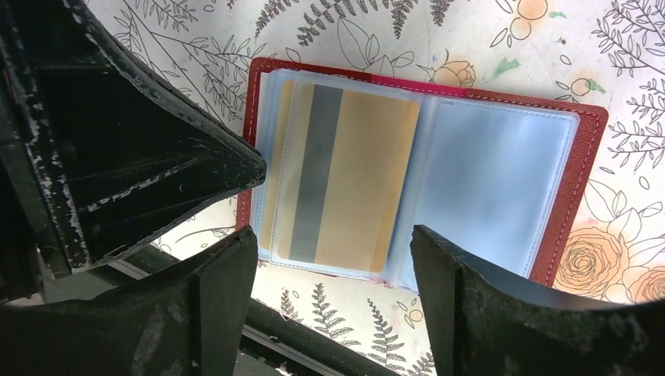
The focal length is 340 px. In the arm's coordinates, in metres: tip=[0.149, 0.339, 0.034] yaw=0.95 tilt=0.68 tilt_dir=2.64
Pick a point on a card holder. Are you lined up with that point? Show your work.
Card holder: pixel (394, 156)
Where the gripper would land if lowered vertically: (338, 220)
Error right in the picture ~ 0.026 m
Error up in the picture ~ 0.032 m
Picture right, in the arm's axes = (cos(yaw), sin(yaw)) = (cos(0.95), sin(0.95)) = (0.582, 0.813)
Picture up, in the arm's axes = (-sin(yaw), cos(yaw)) = (-0.813, 0.582)
Move = error right * picture right + error up * picture up = 0.026 * (0.582, 0.813) + 0.032 * (-0.813, 0.582) = (-0.011, 0.040) m
Target = tip + move = (0.149, 0.339) + (-0.011, 0.040) = (0.138, 0.379) m
Length of the move = sqrt((-0.011)**2 + 0.040**2) = 0.041 m
Lined up (within 0.02 m)? 0.041 >= 0.02, so no
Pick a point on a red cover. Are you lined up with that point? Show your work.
Red cover: pixel (592, 113)
Where the gripper would land if lowered vertically: (338, 220)
Error right in the picture ~ 0.118 m
Error up in the picture ~ 0.051 m
Picture right, in the arm's axes = (cos(yaw), sin(yaw)) = (cos(0.95), sin(0.95)) = (0.582, 0.813)
Picture up, in the arm's axes = (-sin(yaw), cos(yaw)) = (-0.813, 0.582)
Move = error right * picture right + error up * picture up = 0.118 * (0.582, 0.813) + 0.051 * (-0.813, 0.582) = (0.027, 0.126) m
Target = tip + move = (0.149, 0.339) + (0.027, 0.126) = (0.176, 0.465) m
Length of the move = sqrt(0.027**2 + 0.126**2) = 0.129 m
Lined up (within 0.02 m)? 0.129 >= 0.02, so no
